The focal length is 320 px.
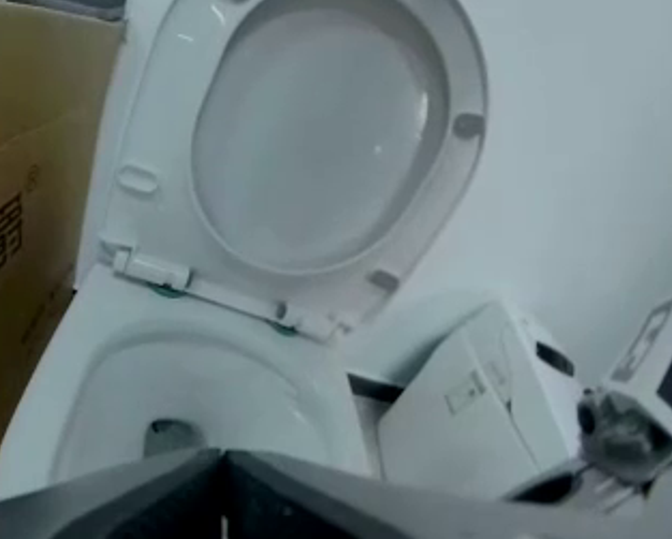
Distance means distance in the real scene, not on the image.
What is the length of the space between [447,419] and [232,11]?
2.812ft

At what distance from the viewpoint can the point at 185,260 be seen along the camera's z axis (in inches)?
13.09

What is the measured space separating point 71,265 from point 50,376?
41.3cm

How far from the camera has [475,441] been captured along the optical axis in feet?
2.23

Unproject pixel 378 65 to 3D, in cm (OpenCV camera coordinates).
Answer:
(5.2, -19.8, 30.7)

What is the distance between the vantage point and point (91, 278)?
0.29 meters

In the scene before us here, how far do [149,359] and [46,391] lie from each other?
16.5 centimetres

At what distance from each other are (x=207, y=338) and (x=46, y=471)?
0.787 feet

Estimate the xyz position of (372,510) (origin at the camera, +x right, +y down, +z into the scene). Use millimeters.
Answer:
(12, 55, 67)

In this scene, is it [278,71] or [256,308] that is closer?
[278,71]

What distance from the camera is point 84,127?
351 mm

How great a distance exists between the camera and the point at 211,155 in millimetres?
289

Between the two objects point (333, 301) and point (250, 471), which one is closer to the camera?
point (250, 471)

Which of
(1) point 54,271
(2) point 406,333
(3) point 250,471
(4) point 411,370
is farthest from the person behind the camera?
(4) point 411,370

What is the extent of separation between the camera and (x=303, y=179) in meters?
0.34

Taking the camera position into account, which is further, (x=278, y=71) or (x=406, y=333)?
(x=406, y=333)

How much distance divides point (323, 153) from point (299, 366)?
0.830 ft

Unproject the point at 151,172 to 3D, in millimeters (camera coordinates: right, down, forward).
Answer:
(-167, -96, 264)

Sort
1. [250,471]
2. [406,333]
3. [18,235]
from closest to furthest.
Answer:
1. [250,471]
2. [18,235]
3. [406,333]

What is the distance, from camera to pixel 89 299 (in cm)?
26.7

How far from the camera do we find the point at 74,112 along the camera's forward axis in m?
0.30

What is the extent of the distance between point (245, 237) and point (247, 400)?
22.9 cm

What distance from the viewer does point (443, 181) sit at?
1.221ft
